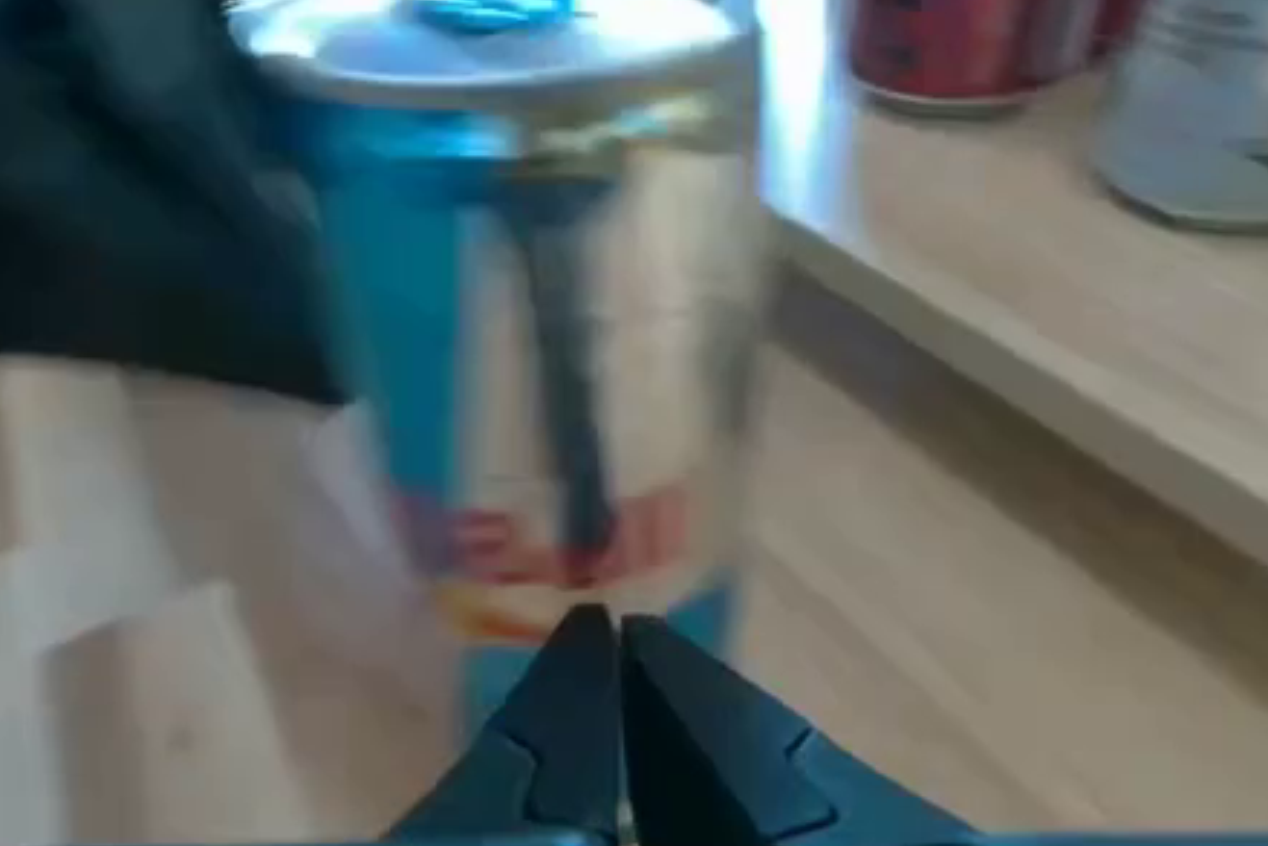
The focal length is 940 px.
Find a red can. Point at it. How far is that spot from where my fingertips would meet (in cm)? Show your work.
Where the fingertips would meet: at (635, 646), depth ≈ 10.9 cm
Red can: at (969, 33), depth ≈ 24.1 cm
Forward = object depth - fingertip depth = 24.1 - 10.9 = 13.2 cm
Right of the fingertips ≈ 10.0 cm
Down from the fingertips ≈ -13.7 cm
Distance = √(forward² + right² + down²) = √(13.2² + 10.0² + (-13.7)²) = 21.5 cm
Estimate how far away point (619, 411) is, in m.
0.11
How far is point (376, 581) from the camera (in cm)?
21.9
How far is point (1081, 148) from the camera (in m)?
0.24
